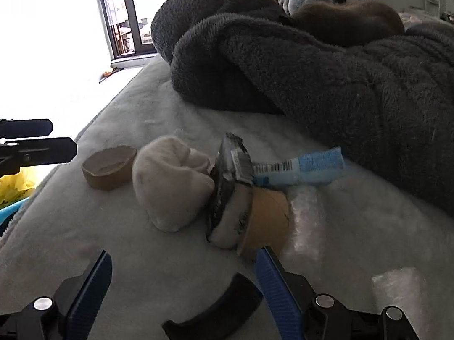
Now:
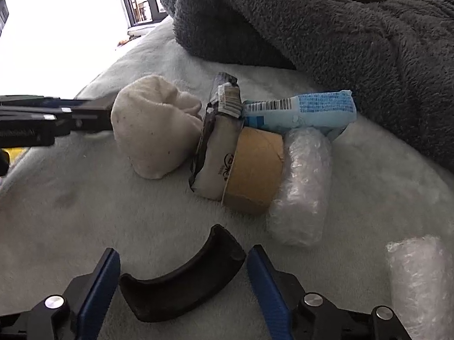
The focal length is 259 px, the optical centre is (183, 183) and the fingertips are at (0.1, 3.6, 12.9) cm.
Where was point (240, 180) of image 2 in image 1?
[255, 236]
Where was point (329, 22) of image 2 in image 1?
[319, 75]
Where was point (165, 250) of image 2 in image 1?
[192, 295]
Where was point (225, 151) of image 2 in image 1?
[240, 210]
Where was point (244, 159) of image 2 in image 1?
[259, 219]
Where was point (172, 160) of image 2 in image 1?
[190, 215]
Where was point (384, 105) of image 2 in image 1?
[367, 149]
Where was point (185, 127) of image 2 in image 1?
[201, 187]
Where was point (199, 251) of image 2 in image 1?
[223, 295]
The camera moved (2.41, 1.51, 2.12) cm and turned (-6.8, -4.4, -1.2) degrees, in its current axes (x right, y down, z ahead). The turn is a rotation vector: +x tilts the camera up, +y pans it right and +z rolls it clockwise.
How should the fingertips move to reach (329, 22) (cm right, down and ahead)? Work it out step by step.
Match in image 1: (319, 75)
Lens distortion: too large to triangulate
Estimated depth ≈ 17.2 cm
Right of the camera ≈ 13.2 cm
Down from the camera ≈ -14.6 cm
From the fingertips = (right, down, depth) - fingertips = (13.2, -14.6, 17.2) - (0.1, 3.6, 12.9) = (13.1, -18.2, 4.3) cm
Between the fingers? no
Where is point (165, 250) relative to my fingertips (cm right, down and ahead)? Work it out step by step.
Match in image 1: (192, 295)
Lens distortion: small
Corrected for the turn = (192, 295) rotated by (6.8, 4.4, 1.2) degrees = (209, 261)
Disparity in x = 209 - 165 = 44 px
Pixels from centre = 209 - 183 = 26 px
Depth = (focal length * move right - pixels from centre * move ahead) / disparity = (259 * 2.41 - 26 * 2.12) / 44 = (624.19 - 55.12) / 44 = 569.07 / 44 = 12.9 cm
Right of the camera = (x - centre x) * depth / focal length = (165 - 183) * 12.9 / 259 = -0.9 cm
Down from the camera = (y - centre y) * depth / focal length = (250 - 183) * 12.9 / 259 = 3.3 cm
From the fingertips = (right, down, depth) - fingertips = (-0.9, 3.3, 12.9) - (0.1, 3.6, 12.9) = (-1.0, -0.3, 0.0) cm
Between the fingers? yes
